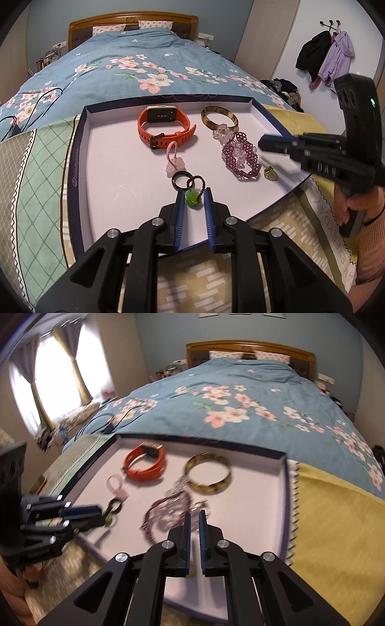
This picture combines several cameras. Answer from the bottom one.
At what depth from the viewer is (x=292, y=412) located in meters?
0.51

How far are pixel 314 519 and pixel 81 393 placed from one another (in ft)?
9.19

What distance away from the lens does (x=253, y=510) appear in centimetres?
14.9

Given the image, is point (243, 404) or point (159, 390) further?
point (159, 390)

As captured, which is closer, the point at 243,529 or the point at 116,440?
the point at 243,529

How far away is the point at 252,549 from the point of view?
0.12 meters

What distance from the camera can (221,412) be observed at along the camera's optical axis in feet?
1.42

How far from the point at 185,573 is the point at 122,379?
274.2 centimetres

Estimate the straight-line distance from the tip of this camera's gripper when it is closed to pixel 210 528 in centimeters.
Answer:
3.2

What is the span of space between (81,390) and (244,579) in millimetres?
2758

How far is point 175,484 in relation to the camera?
0.19 meters

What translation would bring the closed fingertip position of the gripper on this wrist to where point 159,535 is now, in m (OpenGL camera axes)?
(-0.037, -0.022, -0.015)

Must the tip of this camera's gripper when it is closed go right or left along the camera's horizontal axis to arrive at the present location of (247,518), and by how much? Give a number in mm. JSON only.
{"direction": "right", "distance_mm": 56}

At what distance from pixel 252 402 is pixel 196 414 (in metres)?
0.31

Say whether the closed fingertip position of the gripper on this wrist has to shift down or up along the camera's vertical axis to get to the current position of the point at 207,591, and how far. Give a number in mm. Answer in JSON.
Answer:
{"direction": "down", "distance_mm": 61}

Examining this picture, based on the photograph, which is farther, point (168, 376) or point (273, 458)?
point (168, 376)

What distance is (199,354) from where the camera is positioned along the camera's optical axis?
61.61 inches

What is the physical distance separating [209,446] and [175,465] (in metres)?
0.05

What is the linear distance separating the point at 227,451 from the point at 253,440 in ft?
0.64

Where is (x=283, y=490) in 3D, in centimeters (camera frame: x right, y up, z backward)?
(10.1, -1.2, -14.3)

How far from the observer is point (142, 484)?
0.20 m

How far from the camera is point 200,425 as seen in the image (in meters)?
0.40

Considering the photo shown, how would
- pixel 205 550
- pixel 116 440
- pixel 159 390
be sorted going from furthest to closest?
pixel 159 390
pixel 116 440
pixel 205 550

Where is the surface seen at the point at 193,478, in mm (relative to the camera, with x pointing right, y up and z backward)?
(1, 2, -190)

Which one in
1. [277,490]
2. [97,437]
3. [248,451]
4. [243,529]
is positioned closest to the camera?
[243,529]

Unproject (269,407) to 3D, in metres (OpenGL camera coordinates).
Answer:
(0.342, 0.323, -0.538)

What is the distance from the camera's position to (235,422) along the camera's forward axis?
40.1 cm
